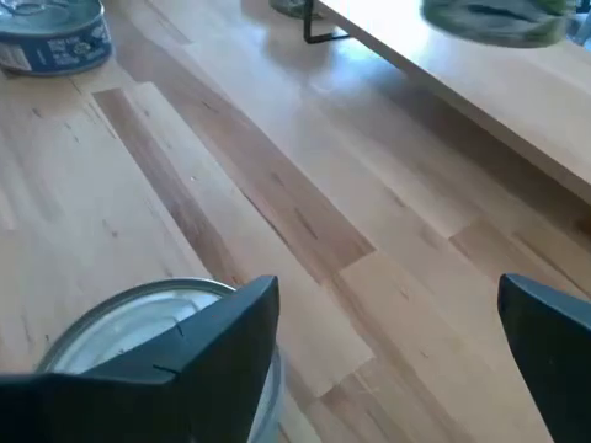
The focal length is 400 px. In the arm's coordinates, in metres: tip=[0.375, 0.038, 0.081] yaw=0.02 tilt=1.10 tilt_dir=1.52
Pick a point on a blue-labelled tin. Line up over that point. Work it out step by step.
Blue-labelled tin: at (47, 38)
Where the gripper would land: (355, 403)
Gap right in the picture ≈ -0.226 m
Gap up in the picture ≈ 0.228 m
Picture right, in the arm's axes = (cos(yaw), sin(yaw)) = (cos(0.02), sin(0.02)) = (1.000, 0.020)
Picture up, in the arm's axes = (-sin(yaw), cos(yaw)) = (-0.020, 1.000)
Move = gap right · picture right + gap up · picture up = -0.226 · (1.000, 0.020) + 0.228 · (-0.020, 1.000) = (-0.231, 0.223) m
Target = tip + move = (0.375, 0.038) + (-0.231, 0.223) = (0.144, 0.261) m
Length of the move = √((-0.231)² + 0.223²) = 0.321 m
Lined up to begin with (within 0.02 m)? 0.321 ≥ 0.02, so no
